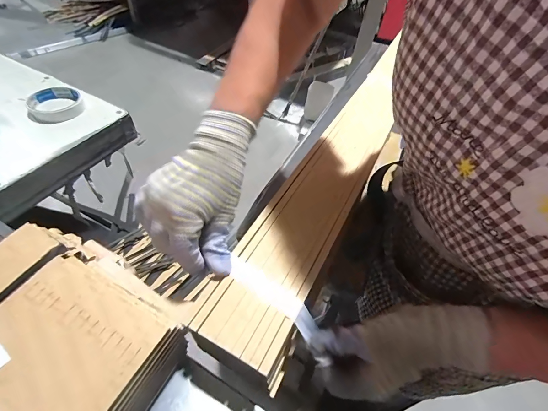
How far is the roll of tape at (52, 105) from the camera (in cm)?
52.4
